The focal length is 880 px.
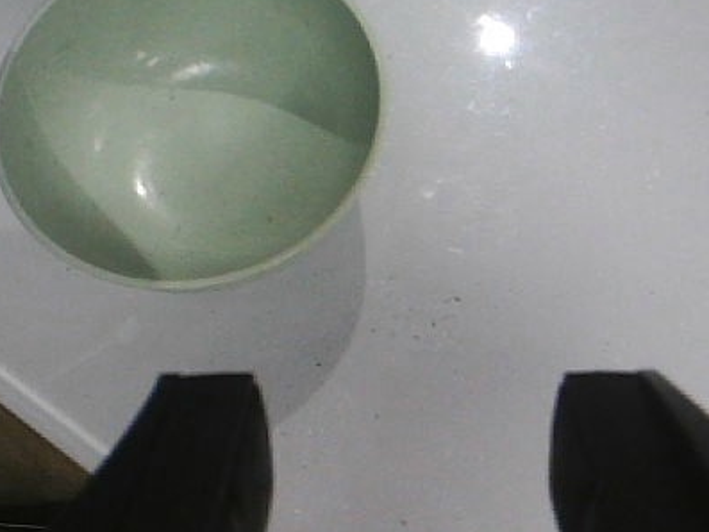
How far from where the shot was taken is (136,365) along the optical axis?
33.5 centimetres

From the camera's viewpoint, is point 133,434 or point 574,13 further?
point 574,13

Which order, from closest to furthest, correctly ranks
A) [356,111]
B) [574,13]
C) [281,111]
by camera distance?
[356,111], [281,111], [574,13]

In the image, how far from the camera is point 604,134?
0.356 metres

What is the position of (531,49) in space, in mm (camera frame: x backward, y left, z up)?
(-369, -76, 93)

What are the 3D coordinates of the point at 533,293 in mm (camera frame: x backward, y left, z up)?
(-337, -69, -11)

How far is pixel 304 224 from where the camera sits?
1.094ft

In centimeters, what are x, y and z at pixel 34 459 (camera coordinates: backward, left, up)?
(-106.7, 37.2, -22.4)

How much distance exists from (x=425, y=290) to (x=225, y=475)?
24.9cm

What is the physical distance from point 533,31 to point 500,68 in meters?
0.024

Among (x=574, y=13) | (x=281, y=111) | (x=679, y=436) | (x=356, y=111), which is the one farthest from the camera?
(x=574, y=13)

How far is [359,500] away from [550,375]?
0.083m

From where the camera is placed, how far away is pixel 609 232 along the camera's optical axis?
0.343 meters

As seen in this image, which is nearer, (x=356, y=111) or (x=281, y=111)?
(x=356, y=111)

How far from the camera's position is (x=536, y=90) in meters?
0.363

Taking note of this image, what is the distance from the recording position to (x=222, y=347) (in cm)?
33.5

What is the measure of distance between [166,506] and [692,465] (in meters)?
0.053

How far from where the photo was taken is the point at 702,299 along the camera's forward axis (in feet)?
1.096

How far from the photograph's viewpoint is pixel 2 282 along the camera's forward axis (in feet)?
1.137

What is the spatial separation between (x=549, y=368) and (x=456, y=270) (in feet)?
0.166

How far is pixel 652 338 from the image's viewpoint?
1.085 ft

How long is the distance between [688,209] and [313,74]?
0.517 feet
